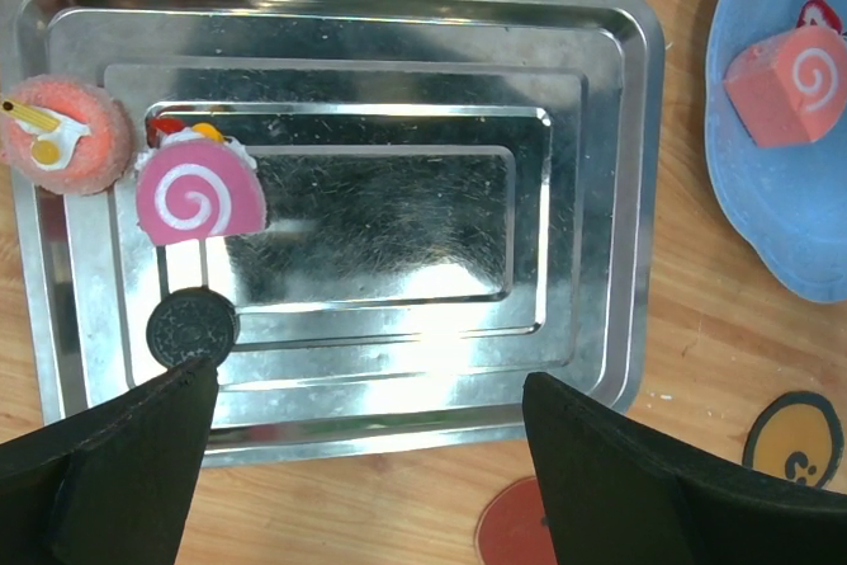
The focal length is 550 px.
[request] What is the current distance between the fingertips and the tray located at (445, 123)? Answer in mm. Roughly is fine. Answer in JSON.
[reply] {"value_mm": 203}
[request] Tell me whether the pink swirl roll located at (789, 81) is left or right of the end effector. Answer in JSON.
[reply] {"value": "right"}
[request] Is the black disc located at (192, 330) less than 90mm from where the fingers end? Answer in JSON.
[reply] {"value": false}
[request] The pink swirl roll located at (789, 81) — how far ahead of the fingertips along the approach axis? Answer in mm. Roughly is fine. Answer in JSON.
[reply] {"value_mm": 208}
